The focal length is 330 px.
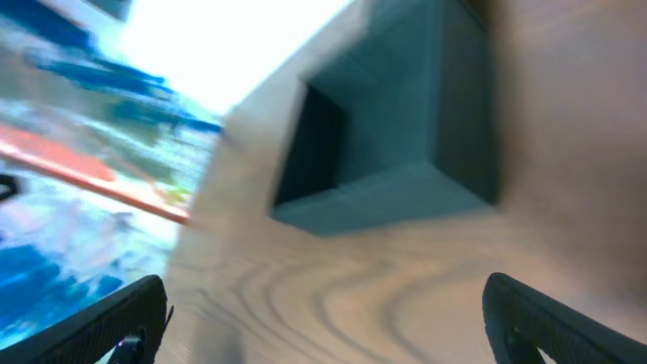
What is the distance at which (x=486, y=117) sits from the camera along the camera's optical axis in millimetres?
260

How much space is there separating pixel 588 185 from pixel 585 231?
2.8cm

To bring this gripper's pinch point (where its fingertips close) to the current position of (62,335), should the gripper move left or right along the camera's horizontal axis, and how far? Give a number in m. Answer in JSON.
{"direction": "left", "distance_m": 0.050}

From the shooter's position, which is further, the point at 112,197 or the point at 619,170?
the point at 112,197

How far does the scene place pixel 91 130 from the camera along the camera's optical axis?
35.01 inches

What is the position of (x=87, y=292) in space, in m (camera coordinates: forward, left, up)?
(0.808, 0.580, -0.280)

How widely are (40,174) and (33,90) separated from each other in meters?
0.22

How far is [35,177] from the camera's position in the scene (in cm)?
80.2

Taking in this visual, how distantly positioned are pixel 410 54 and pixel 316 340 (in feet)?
1.00

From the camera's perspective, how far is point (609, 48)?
215mm

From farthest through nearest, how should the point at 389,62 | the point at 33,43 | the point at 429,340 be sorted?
the point at 33,43
the point at 389,62
the point at 429,340

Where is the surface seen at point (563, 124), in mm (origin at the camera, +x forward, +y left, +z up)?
(218, -163, 37)

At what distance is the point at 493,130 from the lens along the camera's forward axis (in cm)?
25.8

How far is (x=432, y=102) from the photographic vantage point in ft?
0.70

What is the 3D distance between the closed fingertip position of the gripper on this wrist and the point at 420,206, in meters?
0.17

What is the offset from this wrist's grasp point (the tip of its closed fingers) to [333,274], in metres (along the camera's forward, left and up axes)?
(0.245, -0.013, -0.063)

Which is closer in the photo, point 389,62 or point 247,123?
point 389,62

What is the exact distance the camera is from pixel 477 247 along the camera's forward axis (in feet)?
0.76

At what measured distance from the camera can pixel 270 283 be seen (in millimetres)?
428

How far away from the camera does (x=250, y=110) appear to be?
0.88 meters

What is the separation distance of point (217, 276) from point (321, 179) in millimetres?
311

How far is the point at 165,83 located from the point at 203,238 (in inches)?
22.12

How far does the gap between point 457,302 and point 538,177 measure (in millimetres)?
101

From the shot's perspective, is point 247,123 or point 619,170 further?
point 247,123

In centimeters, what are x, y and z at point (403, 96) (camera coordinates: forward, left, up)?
(36.6, -9.3, 9.4)

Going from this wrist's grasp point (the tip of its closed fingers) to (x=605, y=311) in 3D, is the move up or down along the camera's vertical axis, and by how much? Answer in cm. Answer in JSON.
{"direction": "down", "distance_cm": 3.2}

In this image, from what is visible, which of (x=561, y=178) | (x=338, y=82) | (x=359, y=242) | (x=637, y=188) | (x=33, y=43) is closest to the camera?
(x=637, y=188)
